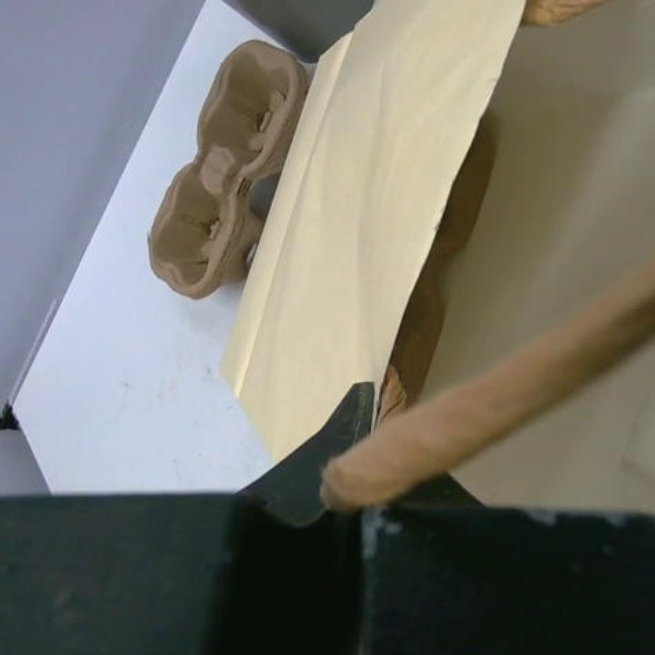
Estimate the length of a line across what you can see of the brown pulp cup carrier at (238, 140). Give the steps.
Physical span ~ 21.2 cm
Endpoints: (182, 294), (273, 47)
Apparent span = sqrt((273 - 182)**2 + (294 - 47)**2) = 263 px
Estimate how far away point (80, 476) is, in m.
0.612
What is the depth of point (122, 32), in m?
0.571
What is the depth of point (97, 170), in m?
0.640
